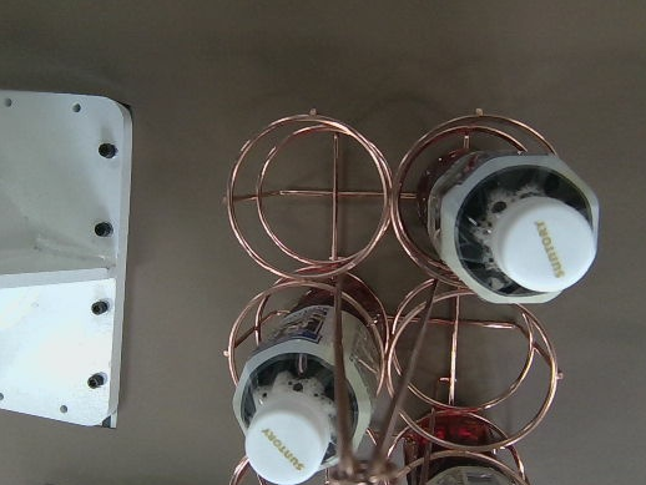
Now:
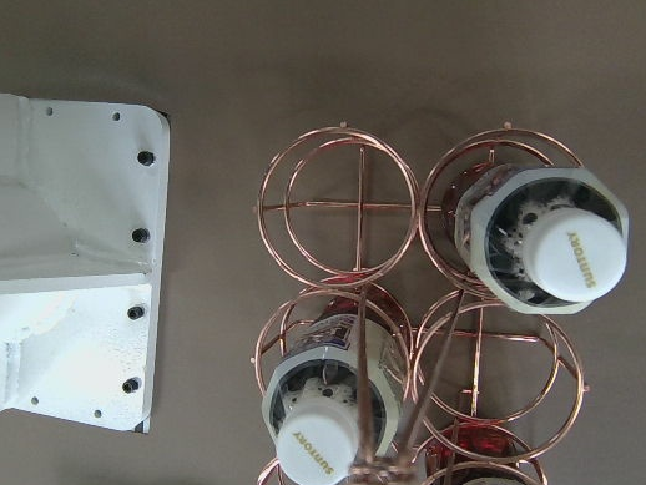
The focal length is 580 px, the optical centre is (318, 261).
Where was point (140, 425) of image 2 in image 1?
[107, 420]
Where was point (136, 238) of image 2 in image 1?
[99, 232]
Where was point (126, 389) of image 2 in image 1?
[91, 384]
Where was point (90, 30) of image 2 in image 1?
[48, 17]
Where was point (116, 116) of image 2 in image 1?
[76, 107]
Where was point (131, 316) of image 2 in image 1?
[95, 311]
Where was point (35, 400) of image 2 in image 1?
[0, 396]
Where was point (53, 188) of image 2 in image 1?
[13, 181]
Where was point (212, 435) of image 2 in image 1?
[180, 430]
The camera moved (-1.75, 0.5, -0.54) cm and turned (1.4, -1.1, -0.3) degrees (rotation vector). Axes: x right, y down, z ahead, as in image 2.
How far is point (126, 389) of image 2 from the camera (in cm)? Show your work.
Match in image 1: (91, 384)
Lens distortion: small
Corrected for the turn = (91, 384) rotated by (-1.4, 1.1, 0.3) degrees = (102, 397)
Parallax in x = 102 - 126 = -24 px
Pixels from centre = 102 - 318 = -216 px
Depth = (focal length · move right - pixels from centre · move ahead) / parallax = (580 · (-1.75) - (-216) · (-0.54)) / (-24) = (-1015 - 116.64) / (-24) = -1131.64 / (-24) = 47.2 cm
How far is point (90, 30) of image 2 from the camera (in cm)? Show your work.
Match in image 1: (48, 17)
Lens distortion: small
Corrected for the turn = (48, 17) rotated by (-1.4, 1.1, 0.3) degrees = (65, 34)
Parallax in x = 65 - 90 = -25 px
Pixels from centre = 65 - 318 = -253 px
Depth = (focal length · move right - pixels from centre · move ahead) / parallax = (580 · (-1.75) - (-253) · (-0.54)) / (-25) = (-1015 - 136.62) / (-25) = -1151.62 / (-25) = 46.1 cm
